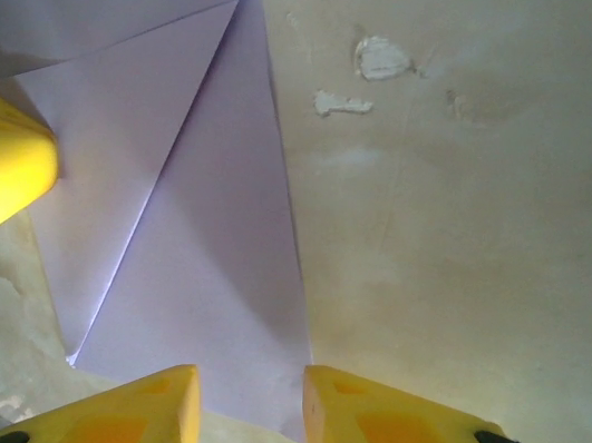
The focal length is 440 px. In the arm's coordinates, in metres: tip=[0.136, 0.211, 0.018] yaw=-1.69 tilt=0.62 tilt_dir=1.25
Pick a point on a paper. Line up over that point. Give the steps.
Paper: pixel (203, 289)
Where the gripper would land: (278, 361)
Gap right in the picture ≈ -0.022 m
Gap up in the picture ≈ 0.013 m
Picture right, in the arm's axes = (cos(yaw), sin(yaw)) = (cos(-1.69), sin(-1.69)) = (-0.119, -0.993)
Picture up, in the arm's axes = (-sin(yaw), cos(yaw)) = (0.993, -0.119)
Move = gap right · picture right + gap up · picture up = -0.022 · (-0.119, -0.993) + 0.013 · (0.993, -0.119) = (0.016, 0.020) m
Target = tip + move = (0.136, 0.211) + (0.016, 0.020) = (0.152, 0.231) m
Length of the move = √(0.016² + 0.020²) = 0.026 m
Already lined up (within 0.02 m)? 0.026 ≥ 0.02, so no
